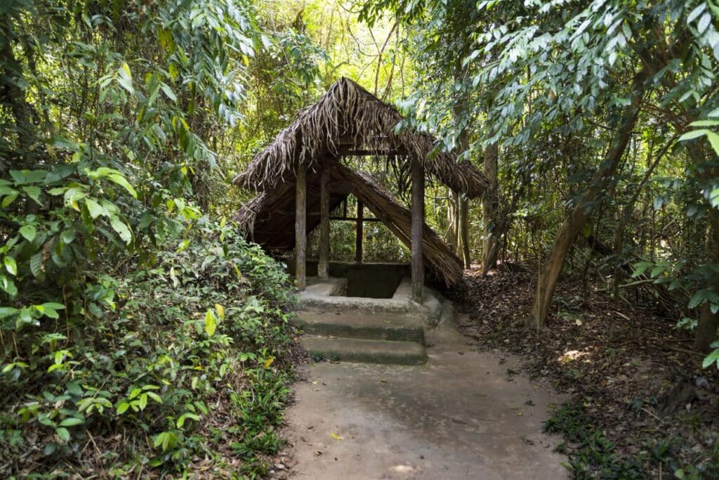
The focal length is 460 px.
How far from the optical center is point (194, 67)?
2.46 meters

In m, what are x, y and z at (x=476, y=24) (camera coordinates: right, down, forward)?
(1.21, -2.23, 4.76)

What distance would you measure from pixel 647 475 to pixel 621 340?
79.6 inches

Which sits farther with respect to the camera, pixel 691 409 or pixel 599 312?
pixel 599 312

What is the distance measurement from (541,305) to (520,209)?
74.3 inches

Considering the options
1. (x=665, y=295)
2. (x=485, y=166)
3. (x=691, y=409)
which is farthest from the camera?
(x=485, y=166)

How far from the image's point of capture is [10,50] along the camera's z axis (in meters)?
2.62

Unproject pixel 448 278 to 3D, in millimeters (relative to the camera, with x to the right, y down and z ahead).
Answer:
(1322, 575, 6832)

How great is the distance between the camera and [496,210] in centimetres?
757

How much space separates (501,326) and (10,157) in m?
5.46

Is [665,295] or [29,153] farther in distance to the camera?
[665,295]

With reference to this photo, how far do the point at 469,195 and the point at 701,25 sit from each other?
419 centimetres

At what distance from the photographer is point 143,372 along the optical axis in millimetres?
2920

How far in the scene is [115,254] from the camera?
103 inches

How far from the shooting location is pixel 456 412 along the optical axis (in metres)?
3.94

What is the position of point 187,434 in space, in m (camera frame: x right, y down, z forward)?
(-1.13, 1.27, 3.00)

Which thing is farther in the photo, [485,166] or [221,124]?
[485,166]

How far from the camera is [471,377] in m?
4.74

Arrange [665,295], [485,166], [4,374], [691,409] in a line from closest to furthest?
[4,374], [691,409], [665,295], [485,166]

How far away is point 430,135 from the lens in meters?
5.50

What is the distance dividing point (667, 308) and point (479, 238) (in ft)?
18.0

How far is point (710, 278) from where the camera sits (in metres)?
2.82

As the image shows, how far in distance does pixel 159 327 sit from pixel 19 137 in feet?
5.26
